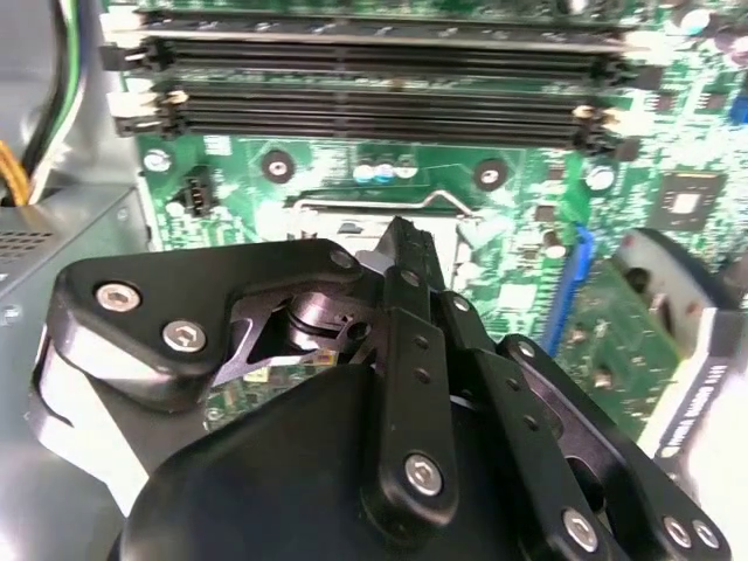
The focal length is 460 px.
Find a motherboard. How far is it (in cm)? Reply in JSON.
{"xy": [533, 131], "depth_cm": 15.0}
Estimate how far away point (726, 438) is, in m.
0.217
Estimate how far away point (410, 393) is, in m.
0.077
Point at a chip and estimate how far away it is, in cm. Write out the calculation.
Position in the image: (690, 193)
Edges: (675, 231), (697, 171)
Apparent span = sqrt((697 - 675)^2 + (231 - 171)^2) = 64 px
Physical span: about 2.2 cm
Distance = focal length * physical span / apparent span = 460 * 2.2 / 64 = 15.8 cm
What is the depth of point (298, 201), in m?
0.172
